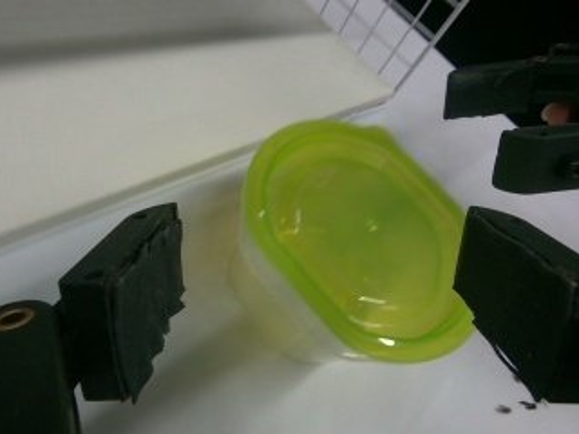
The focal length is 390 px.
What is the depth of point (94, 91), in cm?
19.1
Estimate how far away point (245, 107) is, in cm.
23.3
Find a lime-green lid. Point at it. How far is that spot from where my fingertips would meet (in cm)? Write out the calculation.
Where the fingertips would meet: at (317, 243), depth ~ 11.4 cm
Lime-green lid: at (355, 221), depth ~ 15.4 cm
Ahead = object depth - fingertip depth = 15.4 - 11.4 = 4.0 cm
Right of the fingertips ~ 1.8 cm
Down from the fingertips ~ -0.6 cm
Total distance = sqrt(ahead**2 + right**2 + down**2) = sqrt(4.0**2 + 1.8**2 + (-0.6)**2) = 4.4 cm
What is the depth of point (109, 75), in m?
0.20
